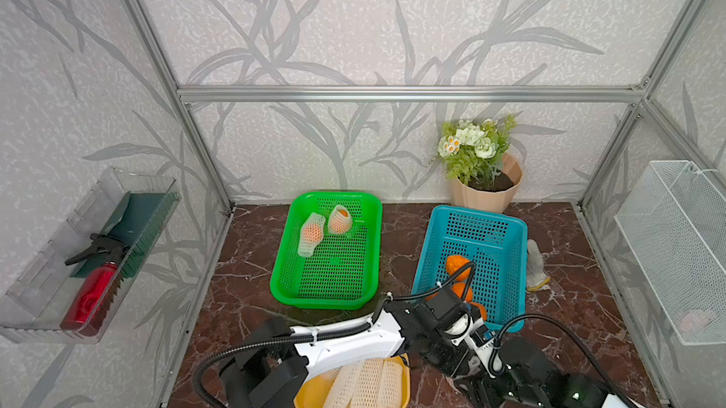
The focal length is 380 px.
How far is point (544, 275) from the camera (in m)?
1.040
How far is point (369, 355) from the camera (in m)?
0.561
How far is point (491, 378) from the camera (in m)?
0.710
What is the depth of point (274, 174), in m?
1.190
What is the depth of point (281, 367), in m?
0.446
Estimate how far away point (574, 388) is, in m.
0.591
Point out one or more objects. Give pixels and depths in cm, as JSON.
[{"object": "white yellow work glove", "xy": [538, 278], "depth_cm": 104.0}, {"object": "green plastic basket", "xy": [344, 270], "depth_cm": 105.4}, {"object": "netted orange top left", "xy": [312, 229], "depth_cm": 106.9}]
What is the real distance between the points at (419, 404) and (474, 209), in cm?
53.1
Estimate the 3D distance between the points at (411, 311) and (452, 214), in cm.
50.6
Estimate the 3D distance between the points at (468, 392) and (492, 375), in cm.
5.9
